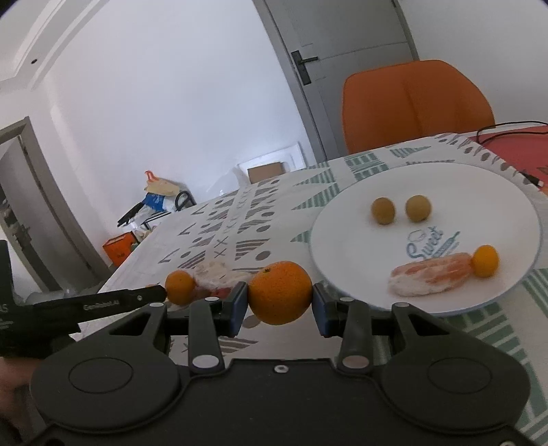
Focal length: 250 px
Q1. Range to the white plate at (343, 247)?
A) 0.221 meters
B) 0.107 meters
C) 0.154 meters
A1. A

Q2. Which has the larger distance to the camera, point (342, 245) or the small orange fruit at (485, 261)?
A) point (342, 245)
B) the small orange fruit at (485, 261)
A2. A

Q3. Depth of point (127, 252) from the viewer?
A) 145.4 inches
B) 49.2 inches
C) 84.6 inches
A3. C

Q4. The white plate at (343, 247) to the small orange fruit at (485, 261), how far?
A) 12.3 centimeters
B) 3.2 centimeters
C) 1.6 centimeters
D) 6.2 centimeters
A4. A

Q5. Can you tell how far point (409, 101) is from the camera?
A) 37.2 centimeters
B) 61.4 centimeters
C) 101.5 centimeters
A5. B

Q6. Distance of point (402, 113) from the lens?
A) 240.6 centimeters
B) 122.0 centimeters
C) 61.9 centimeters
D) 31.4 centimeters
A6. C

